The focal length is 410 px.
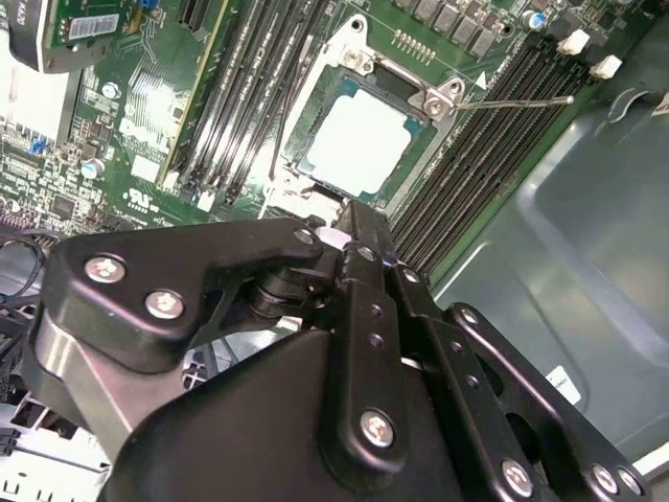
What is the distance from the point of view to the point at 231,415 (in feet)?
0.197

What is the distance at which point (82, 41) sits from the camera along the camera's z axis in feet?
0.484

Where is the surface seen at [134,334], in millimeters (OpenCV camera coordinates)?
(-30, 13, 63)

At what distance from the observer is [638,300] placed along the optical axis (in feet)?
0.471

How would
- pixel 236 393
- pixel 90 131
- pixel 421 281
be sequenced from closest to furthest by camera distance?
pixel 236 393
pixel 421 281
pixel 90 131

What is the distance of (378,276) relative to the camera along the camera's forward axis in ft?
0.376

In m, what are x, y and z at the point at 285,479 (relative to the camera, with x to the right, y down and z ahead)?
(-0.006, 0.031, 0.056)

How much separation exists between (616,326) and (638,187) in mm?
60

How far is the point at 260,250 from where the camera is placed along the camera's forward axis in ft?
0.319

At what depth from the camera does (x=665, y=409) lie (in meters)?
0.116

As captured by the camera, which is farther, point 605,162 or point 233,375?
point 605,162

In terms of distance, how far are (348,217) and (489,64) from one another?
4.45 inches

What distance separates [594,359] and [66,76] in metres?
0.256

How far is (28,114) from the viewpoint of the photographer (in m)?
0.204

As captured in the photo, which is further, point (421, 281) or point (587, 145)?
point (587, 145)

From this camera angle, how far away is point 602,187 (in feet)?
0.599

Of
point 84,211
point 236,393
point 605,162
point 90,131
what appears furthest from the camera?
point 84,211

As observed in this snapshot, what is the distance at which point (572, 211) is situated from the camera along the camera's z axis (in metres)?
0.192

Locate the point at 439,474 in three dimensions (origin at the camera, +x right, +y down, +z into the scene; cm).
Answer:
(1.8, 3.8, 6.8)

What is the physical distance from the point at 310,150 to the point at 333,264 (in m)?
0.111

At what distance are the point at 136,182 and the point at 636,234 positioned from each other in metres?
0.241

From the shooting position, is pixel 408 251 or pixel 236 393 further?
pixel 408 251

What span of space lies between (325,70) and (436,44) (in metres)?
0.054
